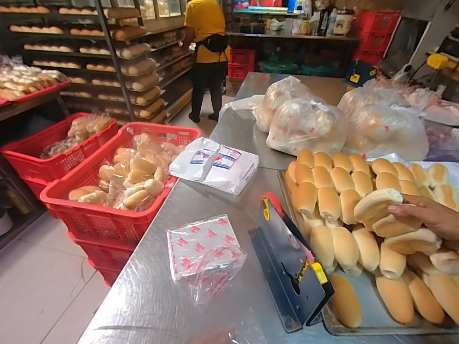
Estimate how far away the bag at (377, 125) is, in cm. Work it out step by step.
Endpoints: (345, 142), (428, 141)
Physical size ~ 30.8 cm
Size in pixels = sqrt((428 - 345)**2 + (142 - 141)**2) = 83 px
Focal length ~ 210 px
Depth = focal length * physical size / size in pixels = 210 * 30.8 / 83 = 77.9 cm
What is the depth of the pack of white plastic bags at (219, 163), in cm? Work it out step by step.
Endpoints: (179, 153), (251, 177)
Physical size ~ 25.6 cm
Size in pixels = sqrt((251 - 179)**2 + (177 - 153)**2) = 76 px
Depth = focal length * physical size / size in pixels = 210 * 25.6 / 76 = 70.7 cm
